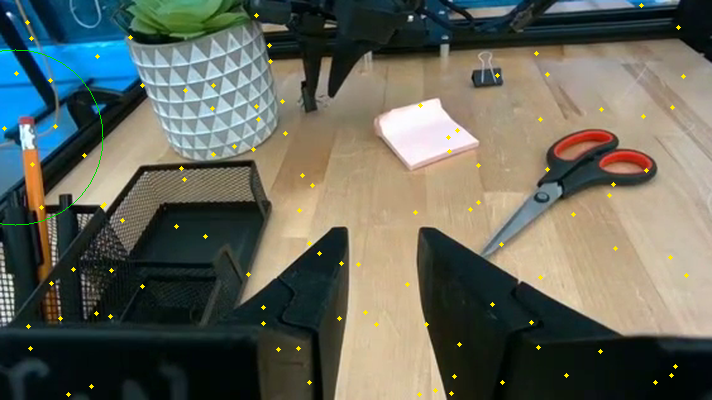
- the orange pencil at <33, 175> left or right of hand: left
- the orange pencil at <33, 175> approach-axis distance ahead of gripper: 11.3 cm
